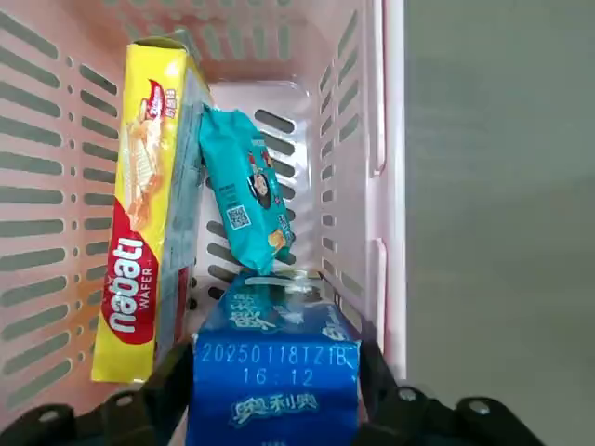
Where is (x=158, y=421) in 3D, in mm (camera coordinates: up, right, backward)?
(-61, -44, -111)

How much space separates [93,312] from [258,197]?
136 millimetres

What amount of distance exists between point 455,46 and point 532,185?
0.448 feet

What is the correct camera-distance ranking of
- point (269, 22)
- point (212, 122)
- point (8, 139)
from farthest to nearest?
1. point (212, 122)
2. point (269, 22)
3. point (8, 139)

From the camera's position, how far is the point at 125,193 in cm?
20.0

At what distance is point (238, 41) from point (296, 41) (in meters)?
0.04

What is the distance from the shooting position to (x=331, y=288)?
0.25m

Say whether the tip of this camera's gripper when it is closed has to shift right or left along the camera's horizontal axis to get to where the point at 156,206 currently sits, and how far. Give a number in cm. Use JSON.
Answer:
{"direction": "left", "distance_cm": 7.2}

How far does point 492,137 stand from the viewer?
30.7cm

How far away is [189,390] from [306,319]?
0.05 meters

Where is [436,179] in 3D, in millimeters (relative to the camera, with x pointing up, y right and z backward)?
(38, 117, -307)

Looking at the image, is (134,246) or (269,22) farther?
(269,22)

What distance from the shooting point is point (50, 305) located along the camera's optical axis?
0.658ft

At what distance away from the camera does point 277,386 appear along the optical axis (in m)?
0.12

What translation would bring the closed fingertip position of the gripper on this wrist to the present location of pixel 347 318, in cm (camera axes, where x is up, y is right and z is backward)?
(0.2, 3.6, -4.6)

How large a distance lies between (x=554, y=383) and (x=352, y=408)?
29.4 cm

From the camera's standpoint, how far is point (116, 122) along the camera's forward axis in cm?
27.3

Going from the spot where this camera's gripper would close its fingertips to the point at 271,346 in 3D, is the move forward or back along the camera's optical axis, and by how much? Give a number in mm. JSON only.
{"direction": "back", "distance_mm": 30}

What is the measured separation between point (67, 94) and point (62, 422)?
0.635 feet

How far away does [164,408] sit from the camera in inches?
4.53

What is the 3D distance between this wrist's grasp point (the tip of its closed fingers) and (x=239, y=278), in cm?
9.7

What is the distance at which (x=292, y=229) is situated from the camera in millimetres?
301

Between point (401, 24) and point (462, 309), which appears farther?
point (462, 309)

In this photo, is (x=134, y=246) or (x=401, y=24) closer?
(x=401, y=24)

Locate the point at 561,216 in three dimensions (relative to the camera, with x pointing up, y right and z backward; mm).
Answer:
(7, 229, -312)

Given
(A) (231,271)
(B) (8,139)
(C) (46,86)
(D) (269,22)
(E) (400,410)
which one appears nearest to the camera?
(E) (400,410)

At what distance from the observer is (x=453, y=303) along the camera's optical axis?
1.021 feet
